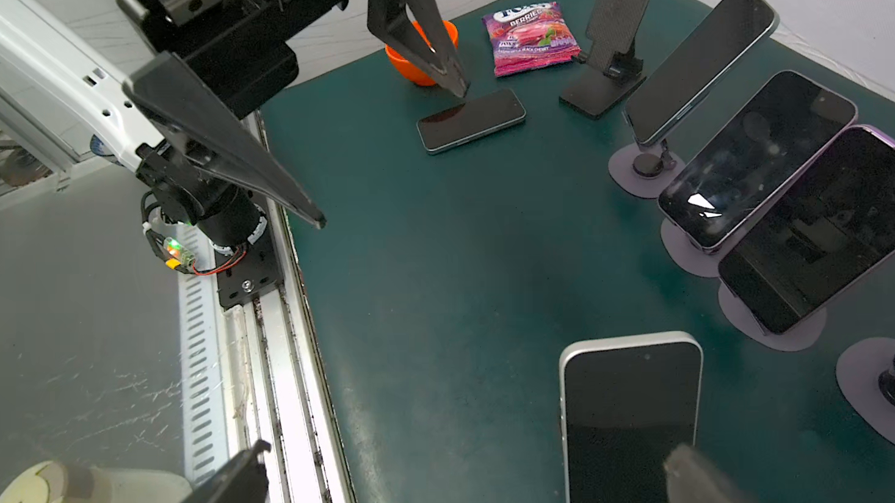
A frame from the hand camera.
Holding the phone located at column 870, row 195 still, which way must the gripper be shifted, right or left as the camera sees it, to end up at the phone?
right
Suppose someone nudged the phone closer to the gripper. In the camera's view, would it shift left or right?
left
